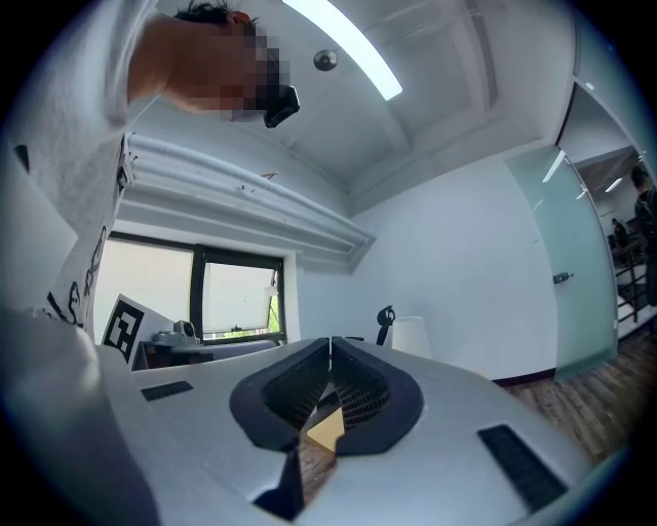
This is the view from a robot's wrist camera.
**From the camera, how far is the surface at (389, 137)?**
1.71 m

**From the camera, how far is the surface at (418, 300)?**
1.58 m

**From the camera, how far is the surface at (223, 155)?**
1.22 m

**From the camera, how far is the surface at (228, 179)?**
0.93 m

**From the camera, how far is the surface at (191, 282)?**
1.07 m

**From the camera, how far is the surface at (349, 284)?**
2.25 m

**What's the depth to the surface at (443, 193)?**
1.48 m

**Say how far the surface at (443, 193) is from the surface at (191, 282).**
2.73 m

